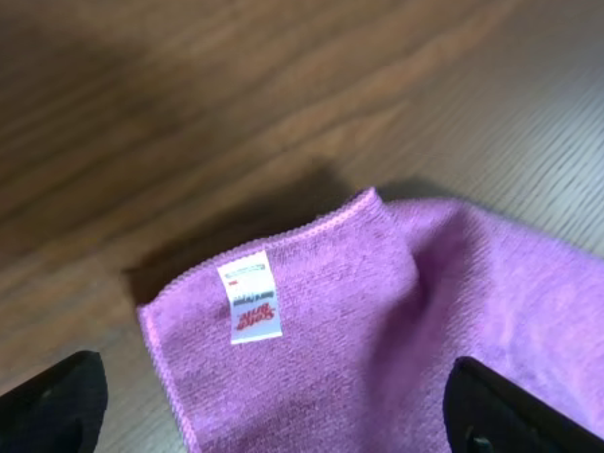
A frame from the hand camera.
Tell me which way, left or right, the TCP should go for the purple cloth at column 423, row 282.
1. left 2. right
2
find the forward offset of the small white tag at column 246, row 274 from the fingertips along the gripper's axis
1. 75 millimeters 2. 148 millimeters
1
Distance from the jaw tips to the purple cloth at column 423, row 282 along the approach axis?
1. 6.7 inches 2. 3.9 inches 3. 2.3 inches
2
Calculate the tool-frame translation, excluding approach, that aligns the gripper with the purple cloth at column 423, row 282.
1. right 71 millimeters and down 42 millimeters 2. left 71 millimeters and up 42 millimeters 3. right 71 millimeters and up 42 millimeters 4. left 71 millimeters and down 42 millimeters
1
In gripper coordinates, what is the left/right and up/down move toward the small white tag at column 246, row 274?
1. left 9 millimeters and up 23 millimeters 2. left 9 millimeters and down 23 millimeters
2
